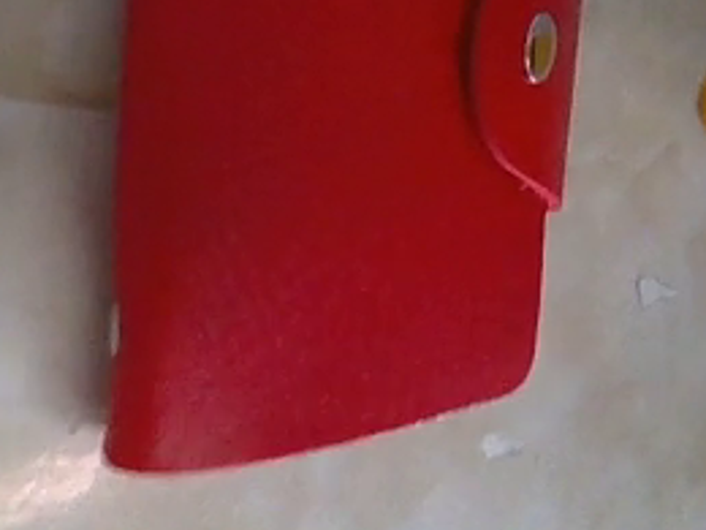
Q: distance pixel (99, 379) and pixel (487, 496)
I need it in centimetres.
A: 9.0 cm
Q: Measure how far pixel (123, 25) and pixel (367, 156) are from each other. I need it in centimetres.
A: 3.5 cm
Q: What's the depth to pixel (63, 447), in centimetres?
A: 13.4 cm
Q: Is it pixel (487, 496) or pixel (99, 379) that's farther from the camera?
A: pixel (487, 496)
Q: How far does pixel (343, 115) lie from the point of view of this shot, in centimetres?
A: 13.3 cm
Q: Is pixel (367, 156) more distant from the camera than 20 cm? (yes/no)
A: no
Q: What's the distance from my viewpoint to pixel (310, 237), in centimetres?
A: 13.4 cm
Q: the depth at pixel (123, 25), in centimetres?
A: 12.6 cm
